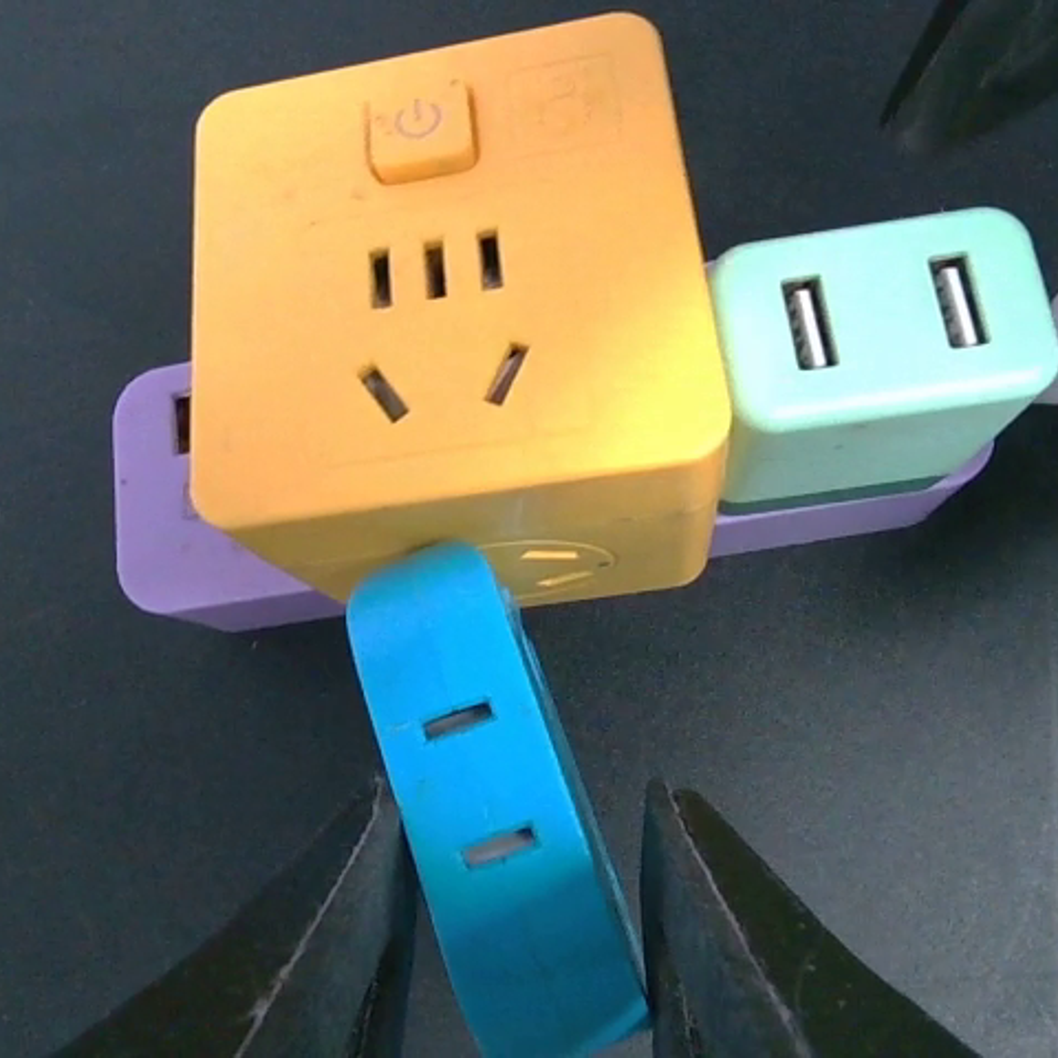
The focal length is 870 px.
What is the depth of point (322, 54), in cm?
21.4
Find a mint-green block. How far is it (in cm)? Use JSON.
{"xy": [907, 406], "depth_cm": 10.1}
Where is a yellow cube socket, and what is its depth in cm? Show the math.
Pixel: (457, 336)
Edges: (191, 375), (707, 289)
Span in the image = sqrt((707 - 191)^2 + (375 - 289)^2) = 523 px
True span ≈ 6.0 cm
Distance from the camera = focal length * true span / span in the image = 870 * 6.0 / 523 = 10.0 cm
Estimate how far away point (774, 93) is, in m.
0.20
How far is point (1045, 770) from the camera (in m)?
0.16
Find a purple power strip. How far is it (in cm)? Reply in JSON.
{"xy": [181, 571], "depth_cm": 15.0}
